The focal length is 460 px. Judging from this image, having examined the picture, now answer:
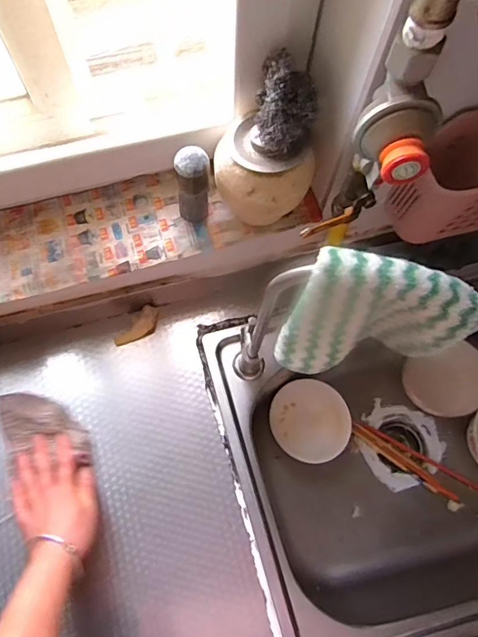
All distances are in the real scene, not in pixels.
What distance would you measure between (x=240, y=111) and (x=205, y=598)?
54.1 centimetres

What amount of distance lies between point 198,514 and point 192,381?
16.2 cm

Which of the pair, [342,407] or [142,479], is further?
[342,407]

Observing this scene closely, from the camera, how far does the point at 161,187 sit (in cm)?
56.7

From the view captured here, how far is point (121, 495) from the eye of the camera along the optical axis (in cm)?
54.3

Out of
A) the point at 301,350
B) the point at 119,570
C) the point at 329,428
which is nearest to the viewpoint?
the point at 301,350

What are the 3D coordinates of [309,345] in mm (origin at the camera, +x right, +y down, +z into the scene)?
(55, 22, 371)

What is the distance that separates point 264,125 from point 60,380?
0.41 meters

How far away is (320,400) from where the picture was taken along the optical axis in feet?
2.46

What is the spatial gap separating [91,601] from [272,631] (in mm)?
206

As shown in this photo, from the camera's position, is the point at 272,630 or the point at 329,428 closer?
the point at 272,630

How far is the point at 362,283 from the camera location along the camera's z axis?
0.30 meters

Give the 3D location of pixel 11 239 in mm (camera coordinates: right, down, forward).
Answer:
(-273, -94, 533)

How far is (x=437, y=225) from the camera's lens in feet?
1.71

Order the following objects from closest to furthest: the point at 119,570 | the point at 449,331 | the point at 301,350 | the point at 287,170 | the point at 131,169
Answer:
the point at 449,331 < the point at 301,350 < the point at 287,170 < the point at 119,570 < the point at 131,169

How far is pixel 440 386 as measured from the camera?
76.7 centimetres

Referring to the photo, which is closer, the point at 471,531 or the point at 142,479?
the point at 142,479

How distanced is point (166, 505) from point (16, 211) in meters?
0.40

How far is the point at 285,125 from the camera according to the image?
434 millimetres

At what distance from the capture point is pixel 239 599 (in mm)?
516

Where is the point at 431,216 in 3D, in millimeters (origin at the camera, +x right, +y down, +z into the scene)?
(205, -109, 513)

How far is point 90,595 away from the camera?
51.0 centimetres

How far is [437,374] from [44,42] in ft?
2.31
